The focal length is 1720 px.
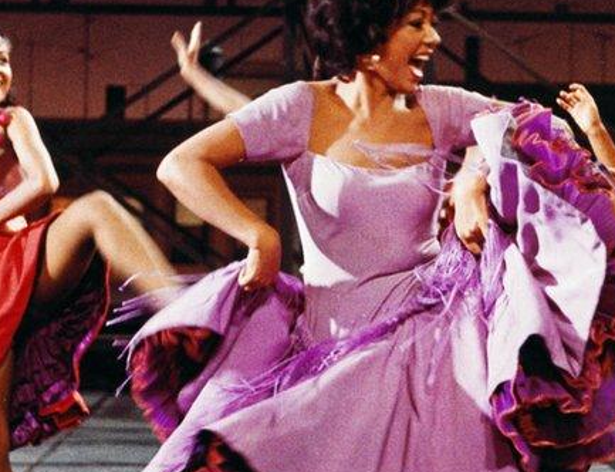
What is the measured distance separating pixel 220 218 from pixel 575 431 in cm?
73

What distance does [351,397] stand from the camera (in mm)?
2752

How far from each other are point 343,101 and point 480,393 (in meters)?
0.64

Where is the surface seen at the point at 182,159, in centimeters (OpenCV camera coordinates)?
(-22, -13, 303)

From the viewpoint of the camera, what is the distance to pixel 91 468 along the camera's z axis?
772 centimetres

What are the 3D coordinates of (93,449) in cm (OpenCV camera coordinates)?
(-104, 104, 841)

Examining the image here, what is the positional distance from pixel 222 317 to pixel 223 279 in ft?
0.32

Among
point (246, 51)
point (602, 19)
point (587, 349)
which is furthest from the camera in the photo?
point (602, 19)

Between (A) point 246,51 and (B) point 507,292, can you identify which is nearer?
(B) point 507,292

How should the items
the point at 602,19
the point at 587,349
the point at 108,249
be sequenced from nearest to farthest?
the point at 587,349 < the point at 108,249 < the point at 602,19

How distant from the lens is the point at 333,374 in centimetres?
278

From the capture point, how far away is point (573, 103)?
12.1 ft

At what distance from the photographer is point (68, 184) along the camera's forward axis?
119 ft

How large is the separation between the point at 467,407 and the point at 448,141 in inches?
22.5

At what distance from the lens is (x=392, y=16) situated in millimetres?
2936

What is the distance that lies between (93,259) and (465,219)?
75.5 inches

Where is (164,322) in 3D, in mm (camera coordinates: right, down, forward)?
(-249, 150, 3008)

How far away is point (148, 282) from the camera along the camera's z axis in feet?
13.0

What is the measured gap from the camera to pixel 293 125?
9.92 ft

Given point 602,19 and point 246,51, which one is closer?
point 246,51

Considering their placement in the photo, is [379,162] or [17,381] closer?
[379,162]

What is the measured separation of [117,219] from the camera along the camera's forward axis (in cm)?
430

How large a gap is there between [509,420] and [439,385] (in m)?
0.16
